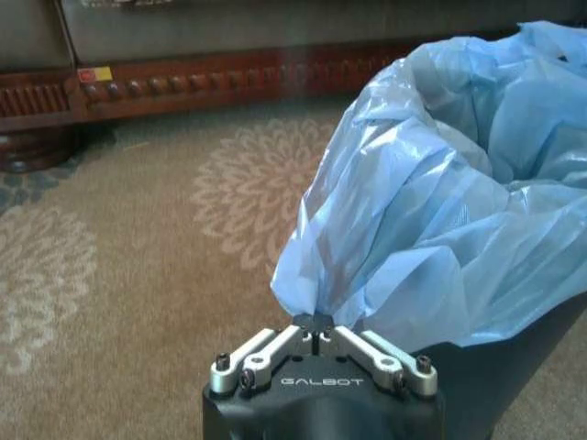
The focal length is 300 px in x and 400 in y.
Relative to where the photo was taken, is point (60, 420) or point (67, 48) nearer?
point (60, 420)

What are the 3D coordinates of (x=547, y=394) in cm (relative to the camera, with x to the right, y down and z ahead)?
(32.4, 16.8, 38.7)

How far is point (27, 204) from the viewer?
0.575m

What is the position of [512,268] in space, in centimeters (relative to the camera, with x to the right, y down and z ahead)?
(12.5, 2.0, 17.3)

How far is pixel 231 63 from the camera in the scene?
648 millimetres

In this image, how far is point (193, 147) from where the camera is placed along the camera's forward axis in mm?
723

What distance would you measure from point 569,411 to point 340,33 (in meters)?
0.655

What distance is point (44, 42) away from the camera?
53.3cm

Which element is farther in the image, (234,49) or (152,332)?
(234,49)

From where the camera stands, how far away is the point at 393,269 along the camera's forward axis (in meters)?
0.181

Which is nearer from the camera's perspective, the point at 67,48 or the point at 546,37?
the point at 546,37

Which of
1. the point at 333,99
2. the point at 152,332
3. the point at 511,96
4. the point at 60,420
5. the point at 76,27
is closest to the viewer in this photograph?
the point at 511,96

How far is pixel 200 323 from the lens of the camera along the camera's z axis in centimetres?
43.0

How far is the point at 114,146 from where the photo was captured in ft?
2.353

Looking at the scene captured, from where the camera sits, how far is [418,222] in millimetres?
190

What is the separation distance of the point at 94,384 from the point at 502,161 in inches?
19.50

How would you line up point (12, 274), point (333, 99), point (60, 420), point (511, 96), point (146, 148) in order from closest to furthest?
point (511, 96) < point (60, 420) < point (12, 274) < point (146, 148) < point (333, 99)

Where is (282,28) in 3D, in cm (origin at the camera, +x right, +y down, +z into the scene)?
(-3.3, -32.0, 65.6)

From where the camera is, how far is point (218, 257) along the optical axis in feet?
1.669

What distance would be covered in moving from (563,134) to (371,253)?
0.664 ft

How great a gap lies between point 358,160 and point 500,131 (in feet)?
0.522

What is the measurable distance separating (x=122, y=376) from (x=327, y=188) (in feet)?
1.094

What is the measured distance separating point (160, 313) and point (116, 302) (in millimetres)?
71
